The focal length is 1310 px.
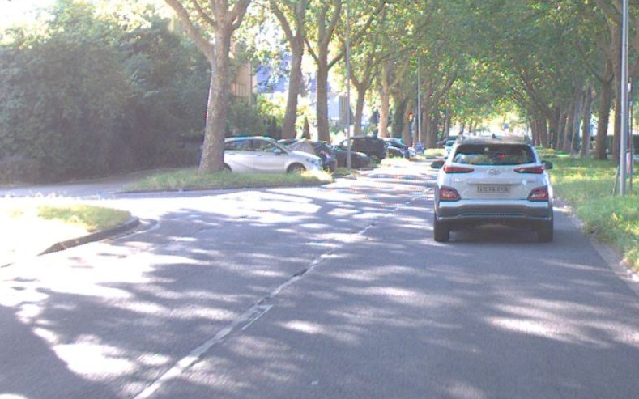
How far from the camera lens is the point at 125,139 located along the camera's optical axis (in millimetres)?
54444

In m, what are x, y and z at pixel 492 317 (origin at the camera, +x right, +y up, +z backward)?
(1.46, -0.95, -11.00)

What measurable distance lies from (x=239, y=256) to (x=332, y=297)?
464 centimetres

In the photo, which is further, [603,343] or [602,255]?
[602,255]

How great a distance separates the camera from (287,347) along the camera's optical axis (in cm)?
956

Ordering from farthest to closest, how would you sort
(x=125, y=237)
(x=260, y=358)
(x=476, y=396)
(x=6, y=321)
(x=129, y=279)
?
(x=125, y=237)
(x=129, y=279)
(x=6, y=321)
(x=260, y=358)
(x=476, y=396)

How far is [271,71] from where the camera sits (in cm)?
6871

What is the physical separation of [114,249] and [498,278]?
252 inches

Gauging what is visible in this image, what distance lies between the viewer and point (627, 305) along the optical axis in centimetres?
1165

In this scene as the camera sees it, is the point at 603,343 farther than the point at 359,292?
No

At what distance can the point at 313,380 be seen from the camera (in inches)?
323

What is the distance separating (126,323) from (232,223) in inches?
474

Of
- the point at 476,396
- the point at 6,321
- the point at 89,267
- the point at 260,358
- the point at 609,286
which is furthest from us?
the point at 89,267

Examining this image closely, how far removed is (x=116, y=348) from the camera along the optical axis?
979 cm

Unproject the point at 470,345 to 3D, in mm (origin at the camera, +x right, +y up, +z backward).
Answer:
(1085, -1005, -9425)

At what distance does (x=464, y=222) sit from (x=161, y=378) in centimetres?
1119

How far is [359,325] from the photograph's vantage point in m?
10.5

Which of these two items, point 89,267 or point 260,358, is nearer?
point 260,358

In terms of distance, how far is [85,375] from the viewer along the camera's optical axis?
340 inches

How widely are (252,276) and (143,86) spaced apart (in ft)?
134

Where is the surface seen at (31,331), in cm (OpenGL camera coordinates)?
(-223, -98, -1070)

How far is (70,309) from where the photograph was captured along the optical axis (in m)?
12.1

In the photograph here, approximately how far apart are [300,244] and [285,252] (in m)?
1.51
